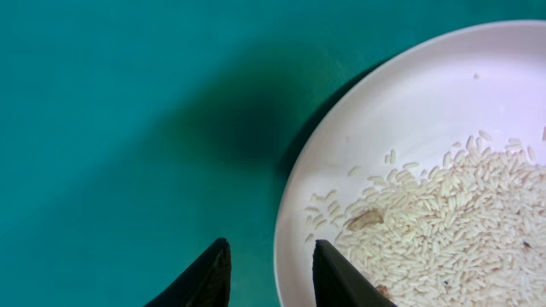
How far in the gripper's pointing direction does the plate at (461, 86) lie beyond the fingertips in centimeters? Format: JSON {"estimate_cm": 6.2}
The gripper needs to line up with the plate at (461, 86); what side-to-side move does that take in centimeters? Format: JSON Use signs: + is right. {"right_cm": 9.2}
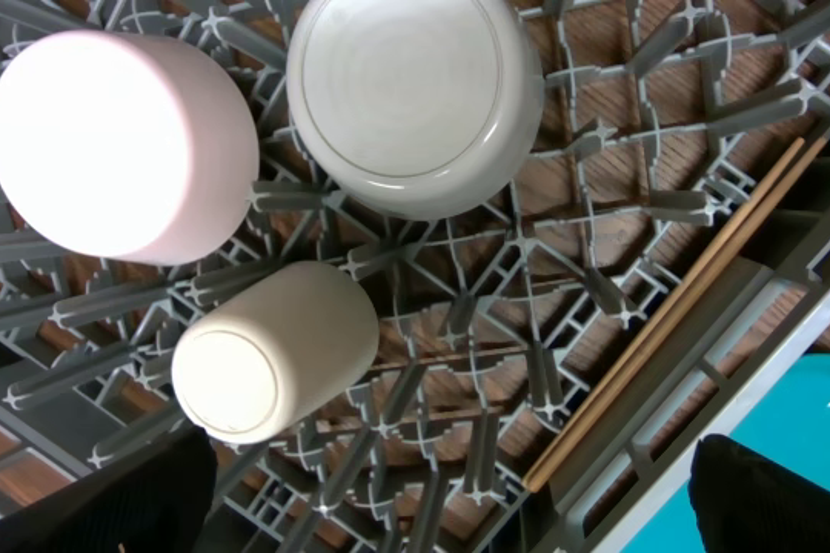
How far in the gripper's pointing direction does the small cup at (123, 143) lie beyond the fingertips in centimeters? Format: JSON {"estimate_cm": 14.9}
The gripper needs to line up with the small cup at (123, 143); what side-to-side move does that take in centimeters? Format: JSON Positive means right. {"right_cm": -14.5}
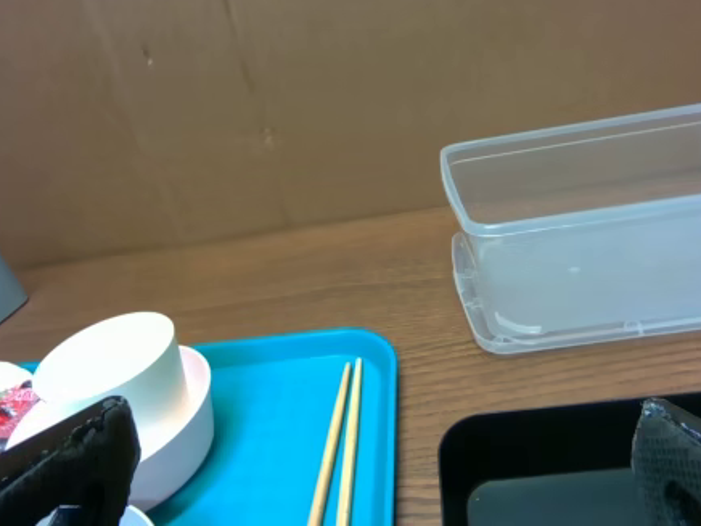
How far in the gripper's pointing direction does the teal tray at (250, 486) lie beyond the fingertips in centimeters? Format: JSON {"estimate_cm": 14.8}
The gripper needs to line up with the teal tray at (250, 486); what side-to-side move does that take in centimeters? Format: JSON Use signs: + is right. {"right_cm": -8.1}
